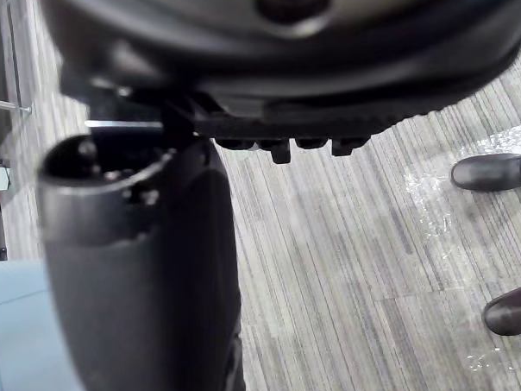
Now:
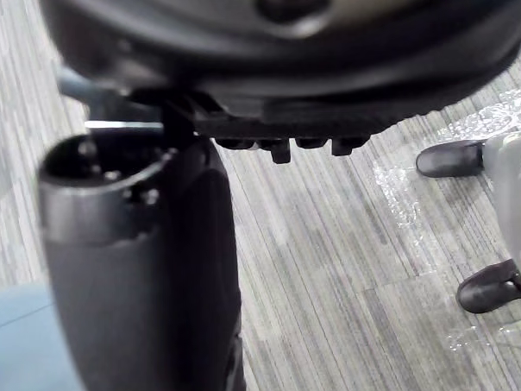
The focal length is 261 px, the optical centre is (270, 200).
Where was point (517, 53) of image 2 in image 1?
on the gripper
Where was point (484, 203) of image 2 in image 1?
out of view
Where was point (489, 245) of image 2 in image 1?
out of view
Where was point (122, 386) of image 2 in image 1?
on the gripper
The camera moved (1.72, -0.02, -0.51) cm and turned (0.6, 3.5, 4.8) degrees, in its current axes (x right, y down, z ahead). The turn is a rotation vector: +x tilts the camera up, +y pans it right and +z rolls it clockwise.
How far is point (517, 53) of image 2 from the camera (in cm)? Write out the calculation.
Match in image 1: it moves with the camera, so can't triangulate
Depth by eye ≈ 5.5 cm
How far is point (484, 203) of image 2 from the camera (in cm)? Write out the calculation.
Match in image 1: out of view, so can't triangulate
Depth by eye ≈ 52.2 cm
